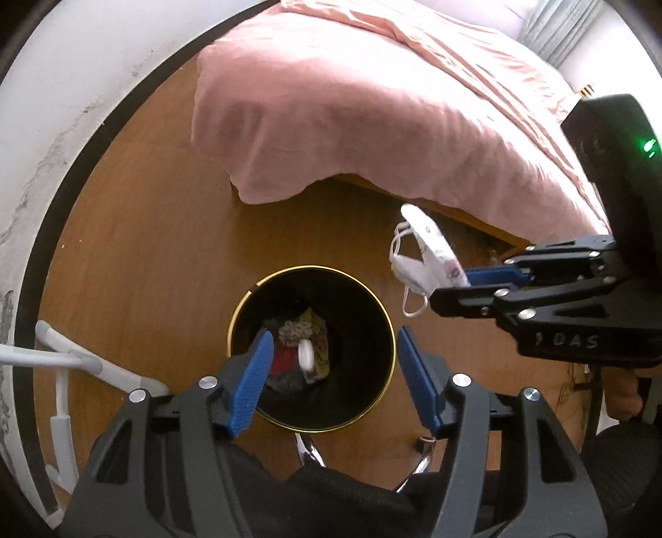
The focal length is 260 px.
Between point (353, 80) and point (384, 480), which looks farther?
point (384, 480)

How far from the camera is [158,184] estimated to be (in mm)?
599

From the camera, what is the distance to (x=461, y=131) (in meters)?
0.323

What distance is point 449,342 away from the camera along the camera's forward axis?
0.698 m

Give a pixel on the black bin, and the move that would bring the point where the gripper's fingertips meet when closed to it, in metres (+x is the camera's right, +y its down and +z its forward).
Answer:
[311, 350], offset (-0.041, 0.139, 0.389)

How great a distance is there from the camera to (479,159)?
0.365 meters

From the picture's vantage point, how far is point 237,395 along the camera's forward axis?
2.84 inches

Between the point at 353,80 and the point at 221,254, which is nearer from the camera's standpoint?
the point at 353,80

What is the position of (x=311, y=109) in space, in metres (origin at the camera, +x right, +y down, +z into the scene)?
(-0.025, -0.207, 0.286)

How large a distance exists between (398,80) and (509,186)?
1.010 ft

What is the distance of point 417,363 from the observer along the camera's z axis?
0.092 metres

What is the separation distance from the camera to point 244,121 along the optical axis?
0.308m

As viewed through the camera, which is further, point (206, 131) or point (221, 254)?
point (221, 254)

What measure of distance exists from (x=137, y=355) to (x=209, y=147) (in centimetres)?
49.9

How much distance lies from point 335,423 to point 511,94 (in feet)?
3.860

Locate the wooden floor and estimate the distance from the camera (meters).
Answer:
[166, 215], 0.582 meters

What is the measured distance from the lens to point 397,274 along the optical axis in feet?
0.544

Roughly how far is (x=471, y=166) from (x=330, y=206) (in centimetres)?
43.1

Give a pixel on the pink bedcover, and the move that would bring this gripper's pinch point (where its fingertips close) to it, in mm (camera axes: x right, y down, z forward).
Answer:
(372, 104), offset (56, -254, 156)

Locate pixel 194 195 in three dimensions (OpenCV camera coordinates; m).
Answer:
(-0.384, -0.205, 0.624)
